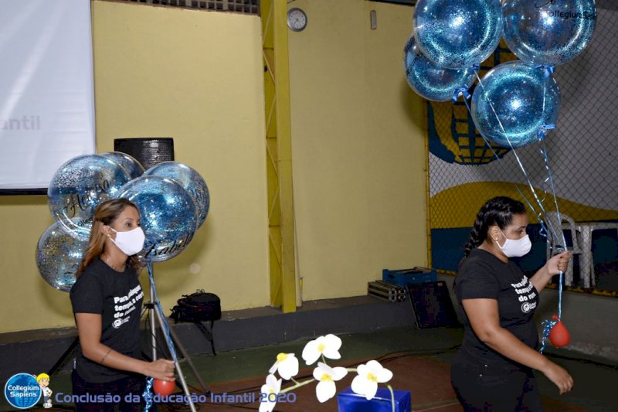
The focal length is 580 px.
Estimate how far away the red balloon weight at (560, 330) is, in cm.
238.9
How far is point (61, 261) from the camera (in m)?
2.969
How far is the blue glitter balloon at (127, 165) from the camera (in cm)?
319.1
